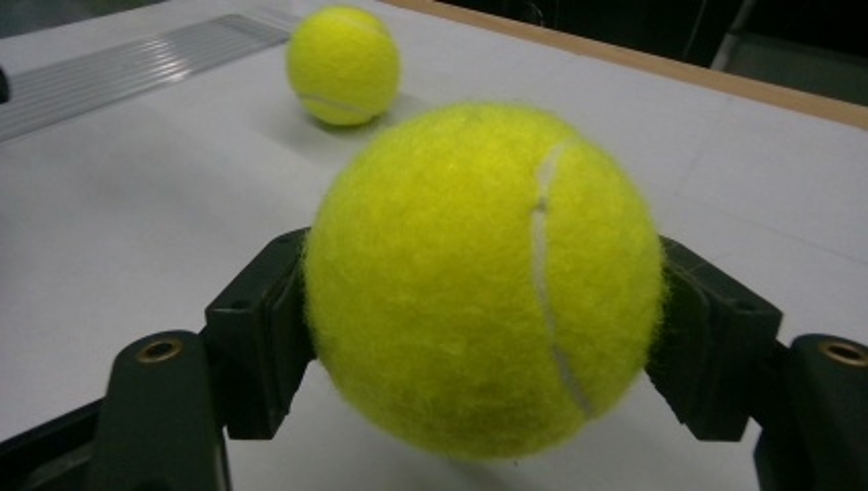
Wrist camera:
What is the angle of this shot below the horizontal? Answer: 45 deg.
